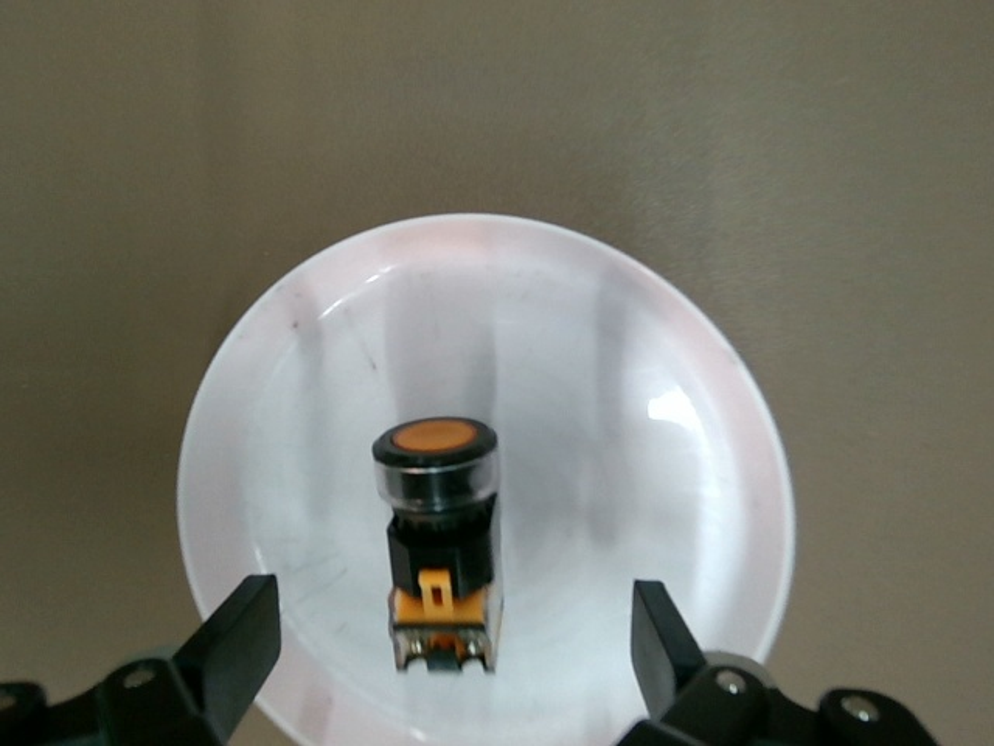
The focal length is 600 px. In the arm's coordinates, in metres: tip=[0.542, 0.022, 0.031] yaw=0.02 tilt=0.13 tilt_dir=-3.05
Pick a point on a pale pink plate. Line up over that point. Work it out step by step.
Pale pink plate: pixel (685, 465)
Spot straight below the gripper: (461, 594)
Error right in the image ≈ 0.065 m
Error up in the image ≈ 0.029 m
Image right, in the arm's axes = (cos(yaw), sin(yaw)) = (cos(0.02), sin(0.02)) = (1.000, 0.020)
Image up, in the arm's axes = (-sin(yaw), cos(yaw)) = (-0.020, 1.000)
Move = error right * image right + error up * image up = 0.065 * (1.000, 0.020) + 0.029 * (-0.020, 1.000) = (0.064, 0.030) m
Goal = tip + move = (0.542, 0.022) + (0.064, 0.030) = (0.606, 0.052) m
Distance to move = sqrt(0.064^2 + 0.030^2) = 0.071 m
Already lined up (within 0.02 m)? 0.071 >= 0.02, so no
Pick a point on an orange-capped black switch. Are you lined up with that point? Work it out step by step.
Orange-capped black switch: pixel (438, 536)
Spot straight below the gripper: (461, 594)
Error right in the image ≈ -0.005 m
Error up in the image ≈ 0.016 m
Image right, in the arm's axes = (cos(yaw), sin(yaw)) = (cos(0.02), sin(0.02)) = (1.000, 0.020)
Image up, in the arm's axes = (-sin(yaw), cos(yaw)) = (-0.020, 1.000)
Move = error right * image right + error up * image up = -0.005 * (1.000, 0.020) + 0.016 * (-0.020, 1.000) = (-0.005, 0.016) m
Goal = tip + move = (0.542, 0.022) + (-0.005, 0.016) = (0.537, 0.038) m
Distance to move = sqrt((-0.005)^2 + 0.016^2) = 0.017 m
Lined up (within 0.02 m)? 0.017 < 0.02, so yes
